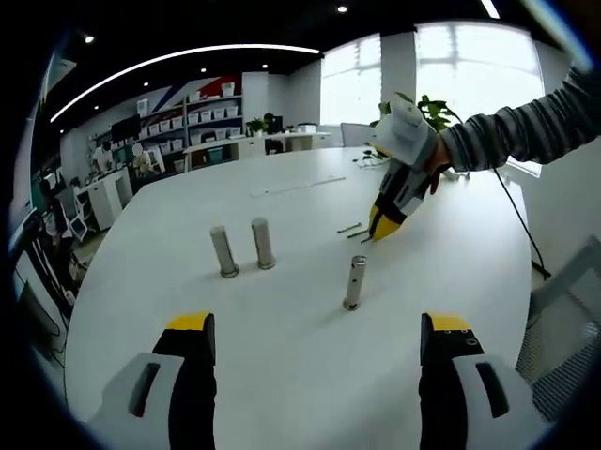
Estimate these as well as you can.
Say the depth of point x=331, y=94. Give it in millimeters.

About 3568 millimeters

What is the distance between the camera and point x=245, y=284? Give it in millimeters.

About 224 millimeters

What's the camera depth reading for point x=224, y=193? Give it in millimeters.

About 511 millimeters

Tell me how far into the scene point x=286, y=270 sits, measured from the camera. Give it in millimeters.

About 249 millimeters

